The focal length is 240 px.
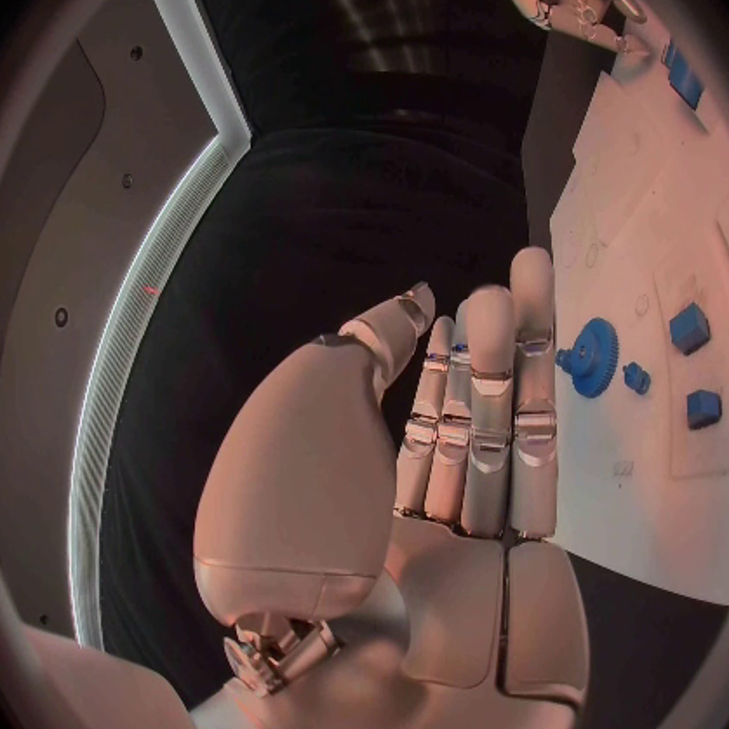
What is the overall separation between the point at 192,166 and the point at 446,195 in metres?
1.58

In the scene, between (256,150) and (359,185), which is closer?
(359,185)

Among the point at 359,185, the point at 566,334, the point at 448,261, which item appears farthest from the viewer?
the point at 359,185

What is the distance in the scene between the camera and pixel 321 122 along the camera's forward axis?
1.09m

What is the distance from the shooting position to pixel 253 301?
33.78 inches

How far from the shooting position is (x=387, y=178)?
0.84 meters

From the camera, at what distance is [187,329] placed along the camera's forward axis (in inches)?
37.44

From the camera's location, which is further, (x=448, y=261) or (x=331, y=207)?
(x=331, y=207)

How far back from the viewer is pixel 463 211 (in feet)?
2.33

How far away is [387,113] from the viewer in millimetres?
939

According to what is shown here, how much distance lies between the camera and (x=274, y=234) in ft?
3.07

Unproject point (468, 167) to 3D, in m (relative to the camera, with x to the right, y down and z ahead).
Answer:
(0.400, -0.627, 0.758)

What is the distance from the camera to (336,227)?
0.84 meters

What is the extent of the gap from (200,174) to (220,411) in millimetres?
1348

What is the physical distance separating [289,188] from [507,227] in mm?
957

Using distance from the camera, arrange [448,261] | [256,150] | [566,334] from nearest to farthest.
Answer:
1. [566,334]
2. [448,261]
3. [256,150]

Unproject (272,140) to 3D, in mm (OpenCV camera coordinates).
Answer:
(-605, -1163, 1217)

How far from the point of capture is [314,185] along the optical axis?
957mm

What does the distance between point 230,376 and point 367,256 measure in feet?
1.96

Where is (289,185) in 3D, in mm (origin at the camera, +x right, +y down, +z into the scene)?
(-371, -705, 1013)

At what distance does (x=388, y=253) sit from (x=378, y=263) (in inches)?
1.80

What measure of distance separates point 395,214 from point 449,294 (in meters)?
0.33

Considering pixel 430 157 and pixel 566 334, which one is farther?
pixel 430 157
